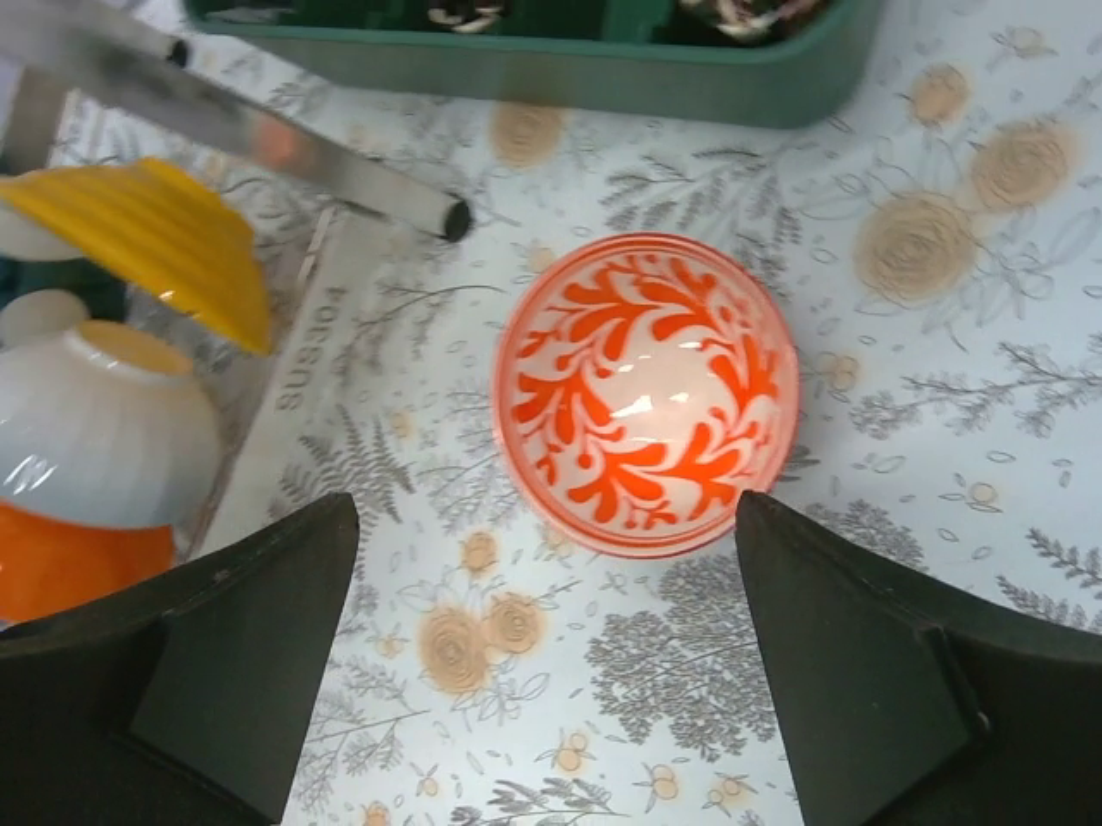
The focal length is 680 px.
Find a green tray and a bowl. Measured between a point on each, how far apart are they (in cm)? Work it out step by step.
Green tray: pixel (569, 52), depth ≈ 21.9 cm
Bowl: pixel (648, 374), depth ≈ 28.4 cm
Gap in the image plane ≈ 10.7 cm
Depth gap = 28.4 − 21.9 = 6.5 cm
Straight-line distance = √(gap in the image plane² + depth gap²) = √(10.7² + 6.5²) = 12.5 cm
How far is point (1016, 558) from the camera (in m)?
0.236
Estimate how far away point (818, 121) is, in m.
0.259
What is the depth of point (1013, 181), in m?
0.235
